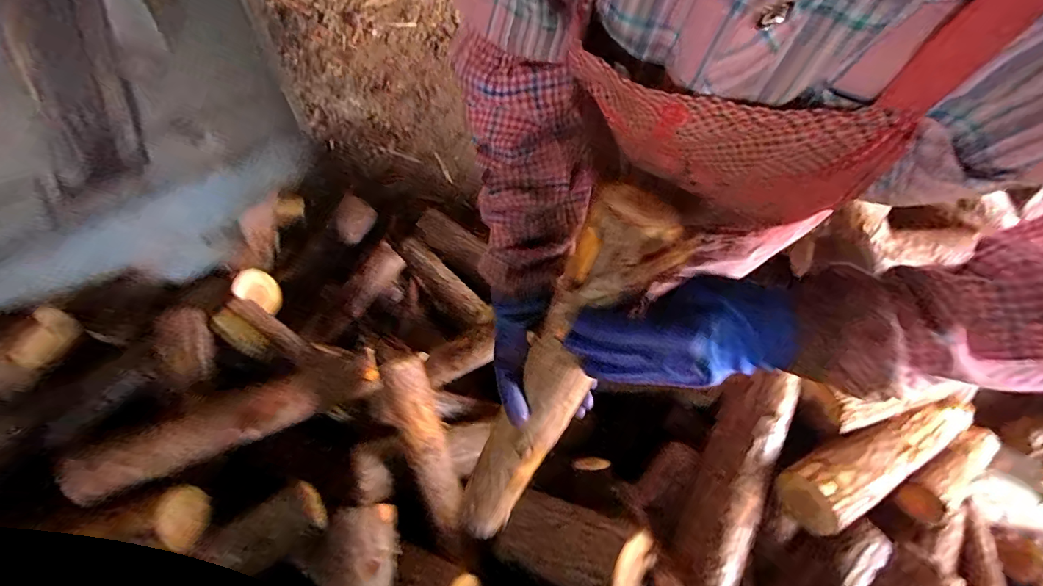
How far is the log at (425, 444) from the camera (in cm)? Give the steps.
Edge pixels: (398, 356), (447, 532)
Actual span ≈ 31.2 cm
Span in pixels = √((447 - 398)² + (532 - 356)²) = 183 px
Focal length ≈ 440 px
Depth = focal length × actual span / span in pixels = 440 × 31.2 / 183 = 75.0 cm
